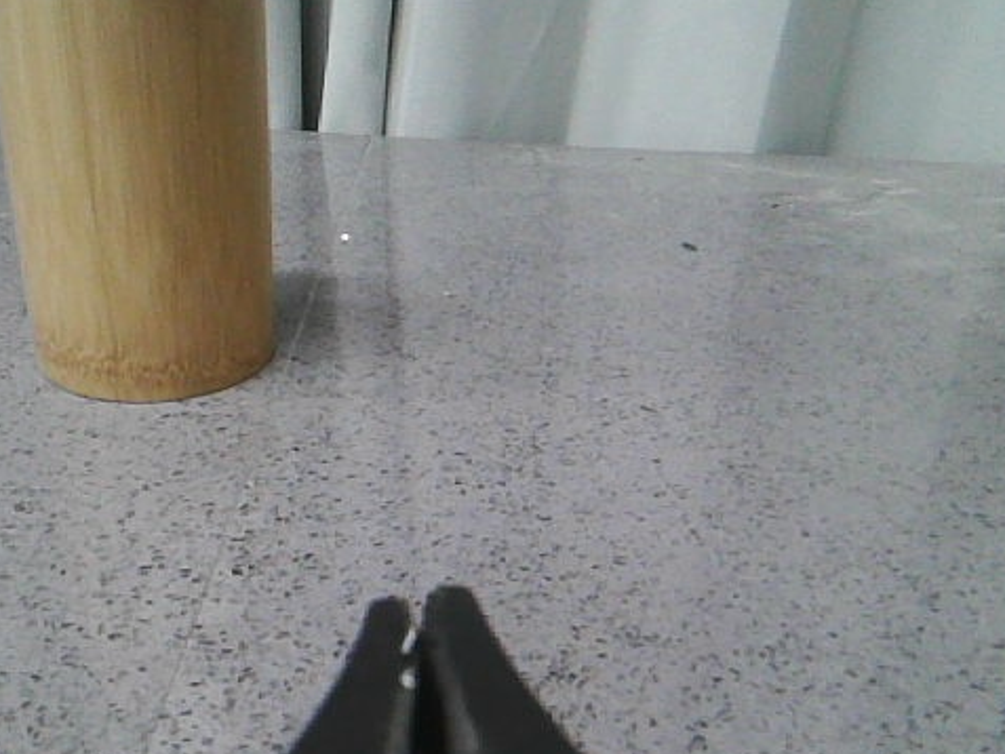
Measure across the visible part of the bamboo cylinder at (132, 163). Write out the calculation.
Actual size ≈ 7.8 cm
Edges: (9, 180), (270, 145)
Apparent size = √((270 - 9)² + (180 - 145)²) = 263 px
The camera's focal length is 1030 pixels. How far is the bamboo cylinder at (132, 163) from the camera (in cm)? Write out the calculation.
Depth = focal length × actual size / apparent size = 1030 × 7.8 / 263 = 30.5 cm
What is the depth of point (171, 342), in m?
0.321
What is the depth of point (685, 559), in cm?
26.6
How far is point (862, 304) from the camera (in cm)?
43.2
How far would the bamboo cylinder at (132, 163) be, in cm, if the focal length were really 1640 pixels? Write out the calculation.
Depth = focal length × actual size / apparent size = 1640 × 7.8 / 263 = 48.6 cm
